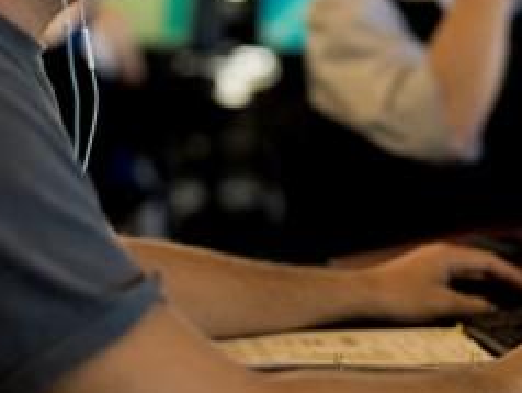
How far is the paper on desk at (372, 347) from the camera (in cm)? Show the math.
Endpoints: (225, 353), (480, 346)
Real span ≈ 22.2 cm
Span in pixels = √((480 - 225)² + (353 - 346)²) = 255 px
Focal length ≈ 1420 px
Distance from the camera = focal length · real span / span in pixels = 1420 · 22.2 / 255 = 123.6 cm
